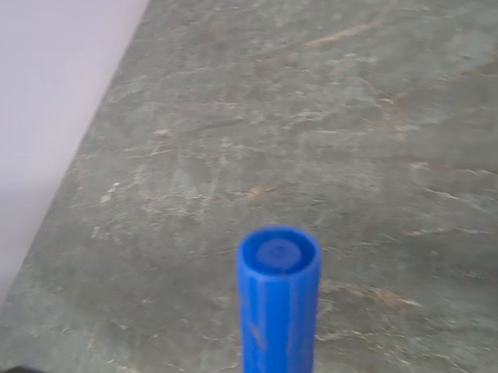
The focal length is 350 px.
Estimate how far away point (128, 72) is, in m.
0.597
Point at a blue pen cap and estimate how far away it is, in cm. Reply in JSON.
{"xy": [287, 355], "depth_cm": 5.8}
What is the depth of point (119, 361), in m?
0.390
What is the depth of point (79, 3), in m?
0.587
